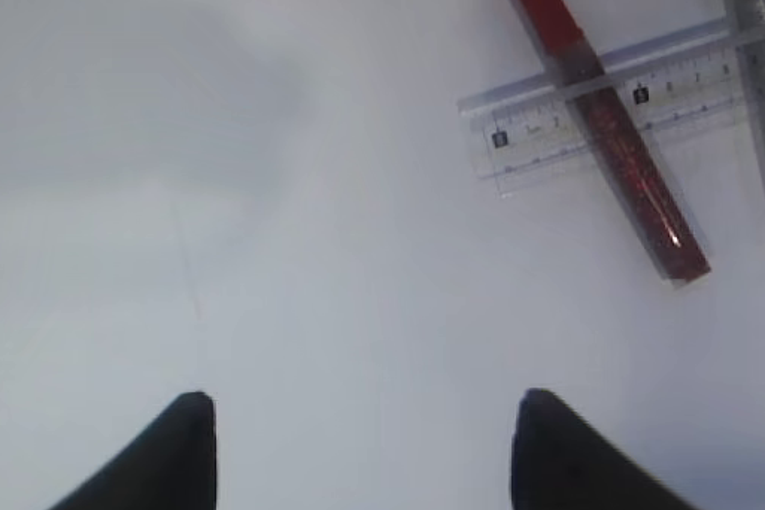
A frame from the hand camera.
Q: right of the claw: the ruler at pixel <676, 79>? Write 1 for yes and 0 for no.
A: 1
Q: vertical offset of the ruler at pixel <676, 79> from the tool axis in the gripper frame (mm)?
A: up 35
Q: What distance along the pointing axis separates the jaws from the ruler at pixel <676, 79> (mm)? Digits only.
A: 159
